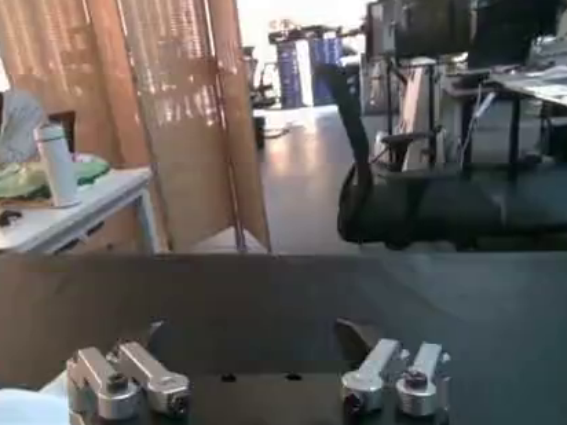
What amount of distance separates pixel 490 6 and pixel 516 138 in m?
0.907

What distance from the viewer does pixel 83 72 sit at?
97.26 inches

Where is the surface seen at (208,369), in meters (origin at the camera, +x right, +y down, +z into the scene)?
(-0.072, 0.150, 0.421)

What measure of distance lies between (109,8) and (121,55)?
0.754 ft

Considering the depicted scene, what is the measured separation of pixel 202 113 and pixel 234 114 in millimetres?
246

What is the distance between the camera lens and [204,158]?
2563 mm

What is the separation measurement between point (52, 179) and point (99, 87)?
1777 mm

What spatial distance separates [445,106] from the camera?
7.822 feet

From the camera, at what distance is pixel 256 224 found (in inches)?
99.10

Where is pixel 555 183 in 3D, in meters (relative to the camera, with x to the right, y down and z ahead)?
(1.733, -0.183, 3.096)

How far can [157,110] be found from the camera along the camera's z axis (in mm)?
2272

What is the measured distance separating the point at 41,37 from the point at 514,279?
255.5cm

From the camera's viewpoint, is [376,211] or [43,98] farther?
[43,98]

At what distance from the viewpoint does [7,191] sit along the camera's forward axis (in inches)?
41.68

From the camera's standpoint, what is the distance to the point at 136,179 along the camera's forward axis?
124.6 cm

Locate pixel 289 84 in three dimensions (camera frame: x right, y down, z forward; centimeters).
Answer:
(6.4, -172.2, 615.5)

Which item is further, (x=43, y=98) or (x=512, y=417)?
(x=43, y=98)

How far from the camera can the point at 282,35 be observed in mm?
6007

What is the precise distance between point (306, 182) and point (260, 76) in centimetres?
269.6

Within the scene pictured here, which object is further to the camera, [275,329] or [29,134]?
[29,134]

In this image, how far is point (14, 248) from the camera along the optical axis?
0.812 m

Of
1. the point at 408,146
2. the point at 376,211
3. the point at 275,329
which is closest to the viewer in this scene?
the point at 275,329

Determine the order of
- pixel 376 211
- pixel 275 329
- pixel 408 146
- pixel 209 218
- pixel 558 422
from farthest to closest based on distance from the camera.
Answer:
pixel 209 218 > pixel 408 146 > pixel 376 211 > pixel 275 329 > pixel 558 422
